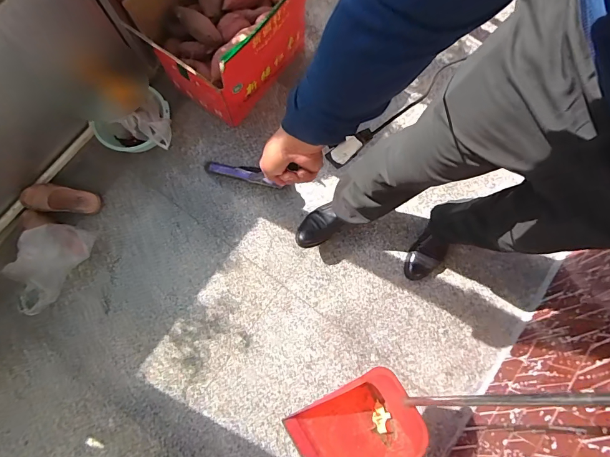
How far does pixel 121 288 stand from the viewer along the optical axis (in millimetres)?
1217

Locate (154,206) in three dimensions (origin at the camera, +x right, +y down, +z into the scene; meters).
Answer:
(-0.531, -0.079, 1.282)

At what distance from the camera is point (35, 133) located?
4.020 ft

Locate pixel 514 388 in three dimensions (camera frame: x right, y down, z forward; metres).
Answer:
(0.592, 0.451, 1.025)

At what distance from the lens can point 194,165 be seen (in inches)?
51.46

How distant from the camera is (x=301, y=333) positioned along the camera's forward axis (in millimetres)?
1191

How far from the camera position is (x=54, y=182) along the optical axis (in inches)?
50.91

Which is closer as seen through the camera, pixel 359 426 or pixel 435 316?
pixel 359 426

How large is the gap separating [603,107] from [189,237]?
1.139 m

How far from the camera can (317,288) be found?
1220mm

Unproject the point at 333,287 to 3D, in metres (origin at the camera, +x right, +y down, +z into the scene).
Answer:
(0.095, 0.198, 1.220)

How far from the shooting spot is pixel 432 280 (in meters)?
1.227

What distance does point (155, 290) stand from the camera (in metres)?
1.220

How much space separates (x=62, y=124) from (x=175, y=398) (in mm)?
1004

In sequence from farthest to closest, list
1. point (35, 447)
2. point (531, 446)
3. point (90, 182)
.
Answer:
point (90, 182), point (35, 447), point (531, 446)

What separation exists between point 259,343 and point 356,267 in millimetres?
405

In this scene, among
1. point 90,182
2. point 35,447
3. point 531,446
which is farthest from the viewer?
point 90,182

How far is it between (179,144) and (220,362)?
763mm

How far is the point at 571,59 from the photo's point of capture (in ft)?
1.437

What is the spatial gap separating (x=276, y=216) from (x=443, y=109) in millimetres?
758

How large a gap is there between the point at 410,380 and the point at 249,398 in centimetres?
51.3

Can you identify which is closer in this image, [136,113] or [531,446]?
[531,446]

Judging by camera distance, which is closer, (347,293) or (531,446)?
(531,446)
